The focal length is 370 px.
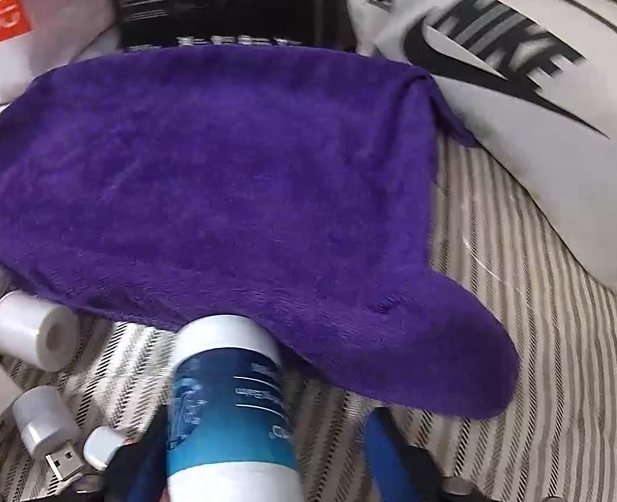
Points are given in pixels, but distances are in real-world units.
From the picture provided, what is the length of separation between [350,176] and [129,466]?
6.46 inches

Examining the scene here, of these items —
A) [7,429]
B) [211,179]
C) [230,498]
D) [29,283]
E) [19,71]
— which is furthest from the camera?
[19,71]

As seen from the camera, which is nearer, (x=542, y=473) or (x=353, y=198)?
(x=542, y=473)

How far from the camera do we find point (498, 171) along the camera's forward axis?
0.709 feet

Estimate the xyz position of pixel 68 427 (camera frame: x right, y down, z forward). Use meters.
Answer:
(-0.085, 0.059, 0.097)

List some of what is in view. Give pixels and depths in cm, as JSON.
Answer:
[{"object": "blue-and-white bottle", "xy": [234, 450], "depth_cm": 7.3}]

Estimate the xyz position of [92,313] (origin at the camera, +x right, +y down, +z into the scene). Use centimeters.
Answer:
(-9.5, 2.4, 13.8)

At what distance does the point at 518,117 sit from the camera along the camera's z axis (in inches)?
6.69

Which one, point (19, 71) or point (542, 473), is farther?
point (19, 71)

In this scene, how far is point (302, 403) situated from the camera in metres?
0.122

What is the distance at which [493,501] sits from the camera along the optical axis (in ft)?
0.206

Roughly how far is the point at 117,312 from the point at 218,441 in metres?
0.082

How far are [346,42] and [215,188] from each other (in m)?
0.244

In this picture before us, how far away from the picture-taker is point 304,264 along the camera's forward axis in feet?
0.503

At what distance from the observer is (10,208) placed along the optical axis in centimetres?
18.3

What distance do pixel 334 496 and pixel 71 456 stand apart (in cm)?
9.7

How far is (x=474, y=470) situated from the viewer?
0.347 ft

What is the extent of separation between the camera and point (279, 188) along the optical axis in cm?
18.3
